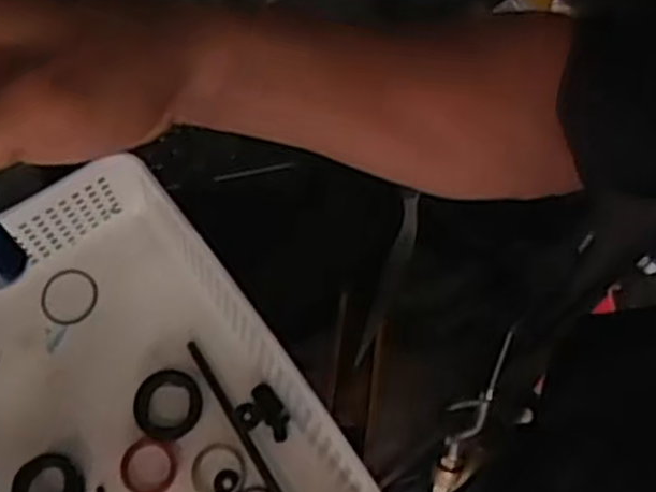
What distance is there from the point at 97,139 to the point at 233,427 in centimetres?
33.6

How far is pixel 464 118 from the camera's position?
0.362 m

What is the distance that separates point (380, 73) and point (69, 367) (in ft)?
1.098

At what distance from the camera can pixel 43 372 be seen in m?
0.563

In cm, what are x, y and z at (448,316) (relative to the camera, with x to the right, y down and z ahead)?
(8.3, 4.8, 60.1)

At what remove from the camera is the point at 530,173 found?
409 millimetres

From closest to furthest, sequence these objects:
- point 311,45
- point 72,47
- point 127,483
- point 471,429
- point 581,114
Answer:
point 72,47 → point 311,45 → point 581,114 → point 127,483 → point 471,429

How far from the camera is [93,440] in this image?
1.793ft

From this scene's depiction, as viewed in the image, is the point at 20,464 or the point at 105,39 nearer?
the point at 105,39

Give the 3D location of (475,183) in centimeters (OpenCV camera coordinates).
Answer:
(7.0, -3.1, 40.5)

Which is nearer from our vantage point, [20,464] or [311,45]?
[311,45]

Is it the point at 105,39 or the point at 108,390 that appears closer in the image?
the point at 105,39

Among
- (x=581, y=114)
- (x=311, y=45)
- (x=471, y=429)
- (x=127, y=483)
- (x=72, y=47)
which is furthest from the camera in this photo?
(x=471, y=429)

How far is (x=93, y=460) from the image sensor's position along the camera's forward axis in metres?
0.544

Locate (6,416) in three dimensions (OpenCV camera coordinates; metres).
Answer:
(-0.213, 0.112, 0.554)

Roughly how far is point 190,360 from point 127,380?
0.144 feet

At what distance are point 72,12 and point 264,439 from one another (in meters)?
0.358

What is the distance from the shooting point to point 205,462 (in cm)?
54.7

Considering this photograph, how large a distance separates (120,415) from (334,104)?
0.307 metres

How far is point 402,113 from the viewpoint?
35.0cm

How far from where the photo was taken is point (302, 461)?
54.9cm

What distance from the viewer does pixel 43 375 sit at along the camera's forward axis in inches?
22.12
